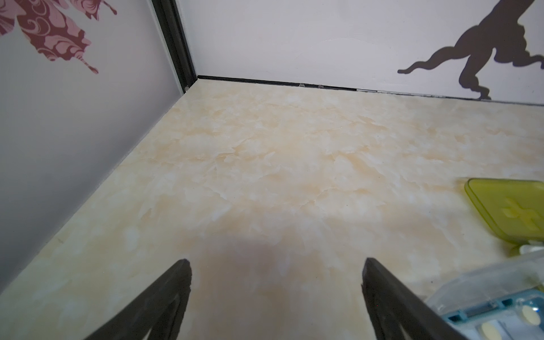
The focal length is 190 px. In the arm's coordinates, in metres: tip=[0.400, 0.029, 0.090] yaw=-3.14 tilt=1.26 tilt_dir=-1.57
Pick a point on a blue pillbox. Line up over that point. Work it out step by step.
Blue pillbox: pixel (495, 303)
Where the gripper would land: (272, 308)
Gap right in the picture ≈ 0.164 m
Gap up in the picture ≈ 0.001 m
Picture right, in the arm's axes = (cos(yaw), sin(yaw)) = (cos(-3.14), sin(-3.14)) = (-1.000, -0.002)
Picture up, in the arm's axes = (-sin(yaw), cos(yaw)) = (0.002, -1.000)
Move = gap right * picture right + gap up * picture up = 0.164 * (-1.000, -0.002) + 0.001 * (0.002, -1.000) = (-0.164, -0.001) m
New position = tip + move = (0.400, 0.029) + (-0.164, -0.001) = (0.236, 0.028) m
Distance to move = sqrt((-0.164)^2 + (-0.001)^2) = 0.164 m
Already lined up (within 0.02 m)? 0.164 >= 0.02, so no
